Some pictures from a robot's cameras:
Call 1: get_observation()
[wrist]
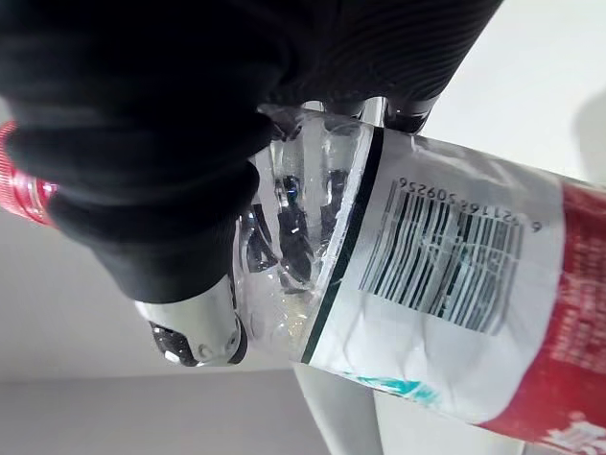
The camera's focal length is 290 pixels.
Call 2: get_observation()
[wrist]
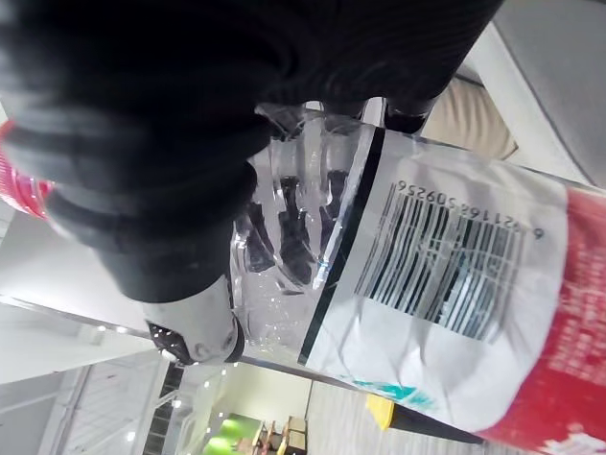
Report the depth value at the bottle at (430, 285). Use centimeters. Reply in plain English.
Around 7.5 cm.
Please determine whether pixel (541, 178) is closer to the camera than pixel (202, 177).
No
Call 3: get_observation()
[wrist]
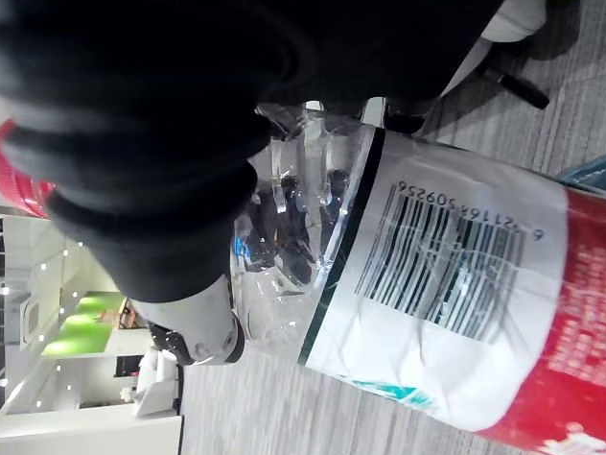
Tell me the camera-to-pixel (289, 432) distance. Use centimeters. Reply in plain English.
It's roughly 111.6 cm from the lens.
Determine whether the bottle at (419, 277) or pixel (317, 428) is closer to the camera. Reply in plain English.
the bottle at (419, 277)
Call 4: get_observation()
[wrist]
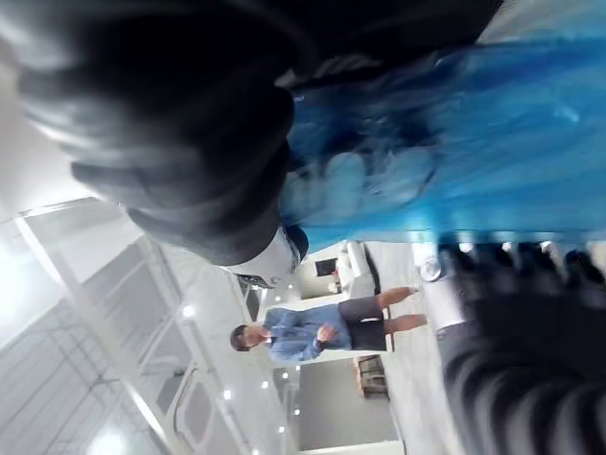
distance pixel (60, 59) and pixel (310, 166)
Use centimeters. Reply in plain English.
Somewhere around 7.4 cm.
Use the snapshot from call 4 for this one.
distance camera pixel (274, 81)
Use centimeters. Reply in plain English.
It's about 6.1 cm away.
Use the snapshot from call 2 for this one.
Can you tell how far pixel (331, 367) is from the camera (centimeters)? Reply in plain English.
I'd estimate 8.3 cm.
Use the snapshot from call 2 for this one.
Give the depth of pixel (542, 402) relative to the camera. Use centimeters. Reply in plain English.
7.0 cm.
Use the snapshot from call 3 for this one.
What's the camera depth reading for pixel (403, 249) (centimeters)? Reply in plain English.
Pixel (403, 249) sits about 7.6 cm away.
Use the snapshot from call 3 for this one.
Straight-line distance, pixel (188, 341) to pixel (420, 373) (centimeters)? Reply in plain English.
Approximately 6.3 cm.
